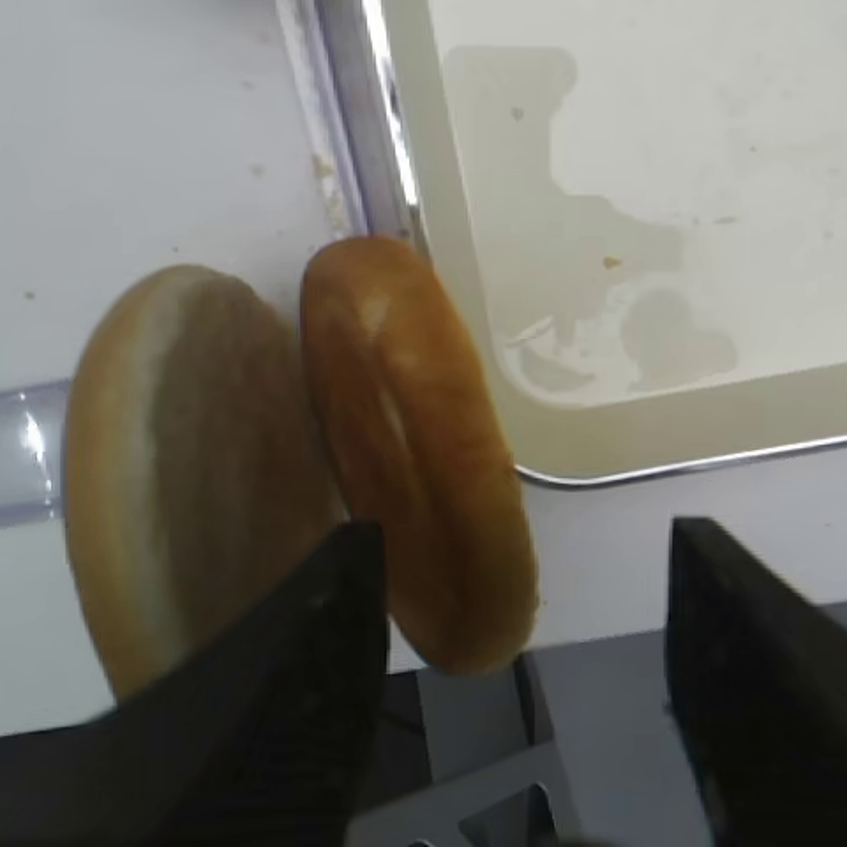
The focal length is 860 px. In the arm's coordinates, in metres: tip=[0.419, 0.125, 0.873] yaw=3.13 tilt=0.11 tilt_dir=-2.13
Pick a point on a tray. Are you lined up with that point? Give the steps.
Tray: pixel (733, 433)
Going straight down, the gripper lands at: (522, 532)
Error right in the picture ≈ 0.054 m
Error up in the picture ≈ -0.007 m, ignoring height (the point only appears above the landing spot because of the viewpoint)
Picture right, in the arm's axes = (cos(yaw), sin(yaw)) = (cos(3.13), sin(3.13)) = (-1.000, 0.012)
Picture up, in the arm's axes = (-sin(yaw), cos(yaw)) = (-0.012, -1.000)
Move = error right × picture right + error up × picture up = 0.054 × (-1.000, 0.012) + (-0.007) × (-0.012, -1.000) = (-0.054, 0.008) m
Target = tip + move = (0.419, 0.125) + (-0.054, 0.008) = (0.365, 0.133) m
Length of the move = √((-0.054)² + 0.008²) = 0.055 m
Lined up (within 0.02 m)? 0.055 ≥ 0.02, so no
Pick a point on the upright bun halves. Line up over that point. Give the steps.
Upright bun halves: pixel (419, 450)
Going straight down, the gripper lands at: (522, 532)
Error right in the picture ≈ -0.016 m
Error up in the picture ≈ 0.012 m
Picture right, in the arm's axes = (cos(yaw), sin(yaw)) = (cos(3.13), sin(3.13)) = (-1.000, 0.012)
Picture up, in the arm's axes = (-sin(yaw), cos(yaw)) = (-0.012, -1.000)
Move = error right × picture right + error up × picture up = -0.016 × (-1.000, 0.012) + 0.012 × (-0.012, -1.000) = (0.016, -0.012) m
Target = tip + move = (0.419, 0.125) + (0.016, -0.012) = (0.435, 0.113) m
Length of the move = √(0.016² + (-0.012)²) = 0.02000 m
Lined up to begin with (within 0.02 m)? 0.02000 ≥ 0.02, so no
